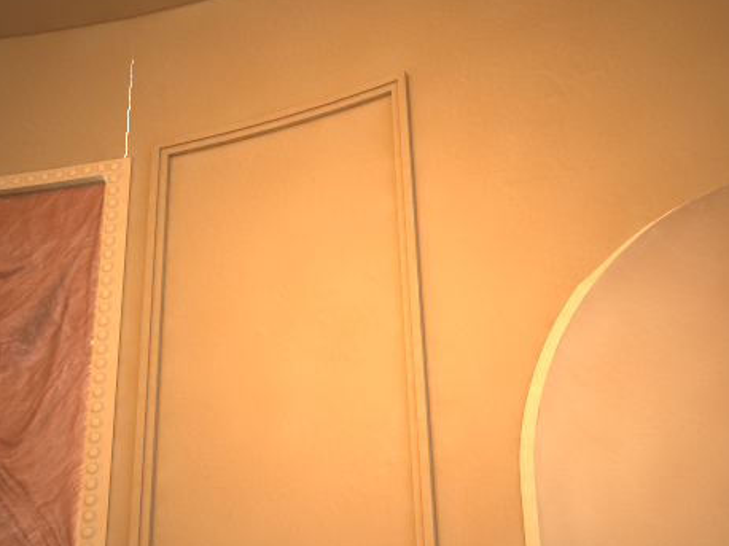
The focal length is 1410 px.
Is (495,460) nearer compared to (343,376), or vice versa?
(495,460)

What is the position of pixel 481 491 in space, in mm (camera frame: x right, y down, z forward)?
(233, 435, 2805)

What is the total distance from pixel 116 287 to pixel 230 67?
0.69m

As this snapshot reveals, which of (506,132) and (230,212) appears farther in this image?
(230,212)

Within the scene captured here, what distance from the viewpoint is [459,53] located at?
3.40m

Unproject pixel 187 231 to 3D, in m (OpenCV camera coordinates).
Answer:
(-0.44, -0.10, 3.49)

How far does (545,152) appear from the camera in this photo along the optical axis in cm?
312

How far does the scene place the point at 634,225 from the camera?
2887mm

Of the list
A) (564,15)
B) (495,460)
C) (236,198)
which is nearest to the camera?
(495,460)

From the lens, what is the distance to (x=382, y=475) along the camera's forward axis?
2.93 m

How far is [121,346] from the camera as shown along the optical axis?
3.36 metres

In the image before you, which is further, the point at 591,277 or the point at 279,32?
the point at 279,32

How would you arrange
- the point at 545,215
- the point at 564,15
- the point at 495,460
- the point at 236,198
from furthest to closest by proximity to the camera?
the point at 236,198 → the point at 564,15 → the point at 545,215 → the point at 495,460

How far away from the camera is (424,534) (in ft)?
9.20

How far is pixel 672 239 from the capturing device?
9.52 ft

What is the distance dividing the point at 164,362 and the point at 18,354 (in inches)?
14.9

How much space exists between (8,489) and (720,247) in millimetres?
1675

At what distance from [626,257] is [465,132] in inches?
22.4

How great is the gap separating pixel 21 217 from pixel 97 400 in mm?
638

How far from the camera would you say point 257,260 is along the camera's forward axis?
3.37m

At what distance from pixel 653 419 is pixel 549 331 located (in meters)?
0.31

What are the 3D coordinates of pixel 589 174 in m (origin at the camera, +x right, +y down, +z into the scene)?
(0.48, -0.21, 3.02)

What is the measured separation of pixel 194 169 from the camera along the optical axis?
3584mm
